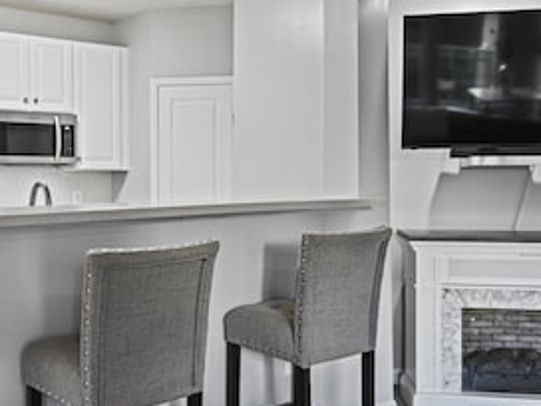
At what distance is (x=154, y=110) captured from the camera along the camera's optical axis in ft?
18.0

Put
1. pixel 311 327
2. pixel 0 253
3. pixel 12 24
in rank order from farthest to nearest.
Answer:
pixel 12 24 → pixel 311 327 → pixel 0 253

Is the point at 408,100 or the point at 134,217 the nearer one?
the point at 134,217

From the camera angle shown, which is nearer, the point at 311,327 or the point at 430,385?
the point at 311,327

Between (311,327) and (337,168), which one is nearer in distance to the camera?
(311,327)

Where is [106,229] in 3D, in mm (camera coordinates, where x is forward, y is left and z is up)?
(2559, 608, -99)

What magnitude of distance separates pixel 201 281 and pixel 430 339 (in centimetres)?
196

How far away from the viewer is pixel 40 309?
2371 millimetres

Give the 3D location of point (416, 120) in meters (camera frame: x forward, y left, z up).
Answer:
(3.86, -0.75, 0.44)

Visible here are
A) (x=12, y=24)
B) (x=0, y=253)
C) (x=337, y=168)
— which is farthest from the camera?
(x=12, y=24)

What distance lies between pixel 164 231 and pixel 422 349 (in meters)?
1.75

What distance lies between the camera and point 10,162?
4951mm

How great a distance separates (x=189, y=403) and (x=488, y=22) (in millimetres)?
2545

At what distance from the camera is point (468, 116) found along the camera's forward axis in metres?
3.82

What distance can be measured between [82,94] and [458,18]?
289 cm

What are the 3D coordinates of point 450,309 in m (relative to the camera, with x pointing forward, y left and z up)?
(3.82, -0.91, -0.54)

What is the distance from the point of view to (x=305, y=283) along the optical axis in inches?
104

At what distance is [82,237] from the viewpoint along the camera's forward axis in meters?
2.48

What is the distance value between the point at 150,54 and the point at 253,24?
1.57 meters

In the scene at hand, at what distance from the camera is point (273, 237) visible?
10.5 ft

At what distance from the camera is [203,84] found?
535 centimetres

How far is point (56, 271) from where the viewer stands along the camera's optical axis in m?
2.41

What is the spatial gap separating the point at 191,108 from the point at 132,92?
22.6 inches
